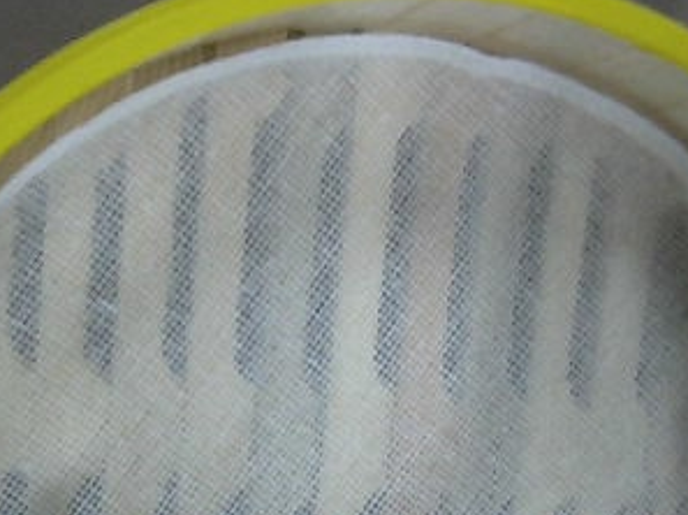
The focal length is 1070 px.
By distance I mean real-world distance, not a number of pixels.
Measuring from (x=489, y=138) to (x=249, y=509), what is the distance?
0.086 meters

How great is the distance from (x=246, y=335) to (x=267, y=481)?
2.9 centimetres

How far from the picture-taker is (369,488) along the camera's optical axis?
21.3cm

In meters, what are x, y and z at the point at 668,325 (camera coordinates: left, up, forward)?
(-0.067, -0.014, 0.229)

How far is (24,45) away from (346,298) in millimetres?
119

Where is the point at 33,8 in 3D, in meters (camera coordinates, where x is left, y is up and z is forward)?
(0.078, 0.063, 0.271)

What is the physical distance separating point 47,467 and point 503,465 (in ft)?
0.302

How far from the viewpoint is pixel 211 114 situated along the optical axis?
0.644 ft

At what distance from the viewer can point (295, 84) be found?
201mm

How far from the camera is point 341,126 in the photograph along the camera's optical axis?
0.206m

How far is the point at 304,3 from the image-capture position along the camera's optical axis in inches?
7.03

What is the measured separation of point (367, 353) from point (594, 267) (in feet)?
0.165

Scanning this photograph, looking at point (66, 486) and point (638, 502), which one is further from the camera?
point (638, 502)

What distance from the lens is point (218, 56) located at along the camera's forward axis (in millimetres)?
191

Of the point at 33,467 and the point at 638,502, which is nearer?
the point at 33,467

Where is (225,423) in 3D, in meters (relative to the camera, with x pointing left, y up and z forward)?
(0.023, -0.032, 0.204)

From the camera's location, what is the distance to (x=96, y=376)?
195 millimetres

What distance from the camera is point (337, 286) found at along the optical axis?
0.687 feet

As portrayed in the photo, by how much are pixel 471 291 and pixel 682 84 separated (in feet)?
0.176

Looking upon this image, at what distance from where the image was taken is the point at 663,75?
197mm

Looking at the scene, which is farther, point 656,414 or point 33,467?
point 656,414
